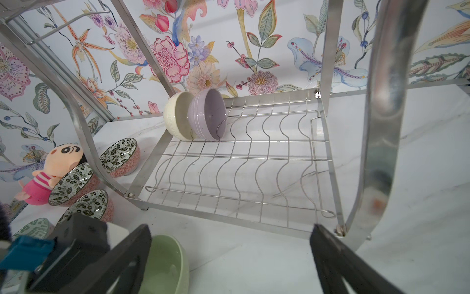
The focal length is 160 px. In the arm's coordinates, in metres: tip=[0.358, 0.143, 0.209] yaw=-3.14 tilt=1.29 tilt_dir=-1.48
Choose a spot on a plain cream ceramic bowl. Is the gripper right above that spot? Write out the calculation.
Plain cream ceramic bowl: pixel (175, 111)
Where the gripper would land: (268, 285)
Gap right in the picture: about -0.137 m
Gap up in the picture: about 0.264 m
Picture right, in the arm's axes = (cos(yaw), sin(yaw)) = (cos(-3.14), sin(-3.14)) = (-1.000, -0.002)
Picture up, in the arm's axes = (-sin(yaw), cos(yaw)) = (0.002, -1.000)
Move = gap right * picture right + gap up * picture up = -0.137 * (-1.000, -0.002) + 0.264 * (0.002, -1.000) = (0.138, -0.264) m
Goal = tip + move = (0.358, 0.143) + (0.138, -0.264) = (0.496, -0.121) m
Distance to move = sqrt(0.138^2 + (-0.264)^2) = 0.298 m
Lined up (within 0.02 m)? 0.298 >= 0.02, so no
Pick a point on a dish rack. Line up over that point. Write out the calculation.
Dish rack: pixel (271, 190)
Where the gripper would land: (268, 285)
Gap right in the picture: about 0.030 m
Gap up in the picture: about 0.128 m
Picture right, in the arm's axes = (cos(yaw), sin(yaw)) = (cos(-3.14), sin(-3.14)) = (-1.000, -0.002)
Picture up, in the arm's axes = (-sin(yaw), cos(yaw)) = (0.002, -1.000)
Move = gap right * picture right + gap up * picture up = 0.030 * (-1.000, -0.002) + 0.128 * (0.002, -1.000) = (-0.030, -0.128) m
Goal = tip + move = (0.358, 0.143) + (-0.030, -0.128) = (0.328, 0.015) m
Distance to move = sqrt((-0.030)^2 + (-0.128)^2) = 0.131 m
Lined up before the move (within 0.02 m)? 0.131 >= 0.02, so no
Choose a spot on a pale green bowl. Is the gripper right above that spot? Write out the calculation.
Pale green bowl: pixel (167, 266)
Where the gripper would land: (268, 285)
Gap right in the picture: about -0.154 m
Gap up in the picture: about 0.025 m
Picture right, in the arm's axes = (cos(yaw), sin(yaw)) = (cos(-3.14), sin(-3.14)) = (-1.000, -0.002)
Picture up, in the arm's axes = (-sin(yaw), cos(yaw)) = (0.002, -1.000)
Move = gap right * picture right + gap up * picture up = -0.154 * (-1.000, -0.002) + 0.025 * (0.002, -1.000) = (0.154, -0.025) m
Goal = tip + move = (0.358, 0.143) + (0.154, -0.025) = (0.512, 0.118) m
Distance to move = sqrt(0.154^2 + (-0.025)^2) = 0.156 m
Lined up (within 0.02 m)? 0.156 >= 0.02, so no
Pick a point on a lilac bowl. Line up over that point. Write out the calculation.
Lilac bowl: pixel (206, 111)
Where the gripper would land: (268, 285)
Gap right in the picture: about -0.070 m
Gap up in the picture: about 0.258 m
Picture right, in the arm's axes = (cos(yaw), sin(yaw)) = (cos(-3.14), sin(-3.14)) = (-1.000, -0.002)
Picture up, in the arm's axes = (-sin(yaw), cos(yaw)) = (0.002, -1.000)
Move = gap right * picture right + gap up * picture up = -0.070 * (-1.000, -0.002) + 0.258 * (0.002, -1.000) = (0.071, -0.258) m
Goal = tip + move = (0.358, 0.143) + (0.071, -0.258) = (0.429, -0.115) m
Distance to move = sqrt(0.071^2 + (-0.258)^2) = 0.268 m
Lined up before the move (within 0.02 m)? 0.268 >= 0.02, so no
